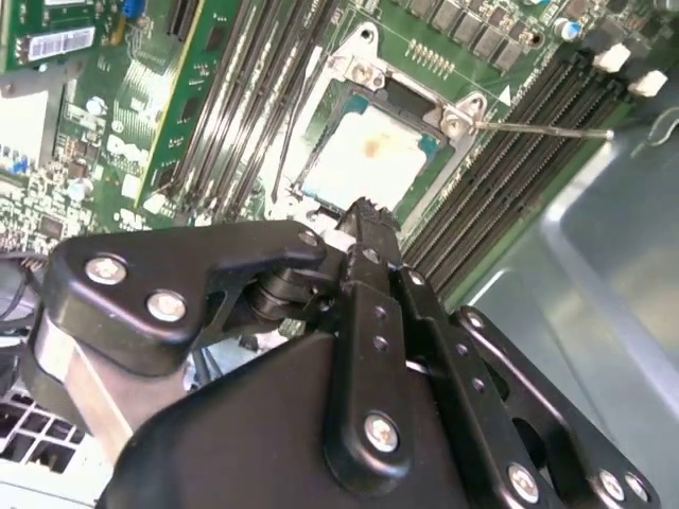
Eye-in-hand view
Do you know how wide the pale silver square cpu is? No need to be exact.
=> Roughly 4 centimeters
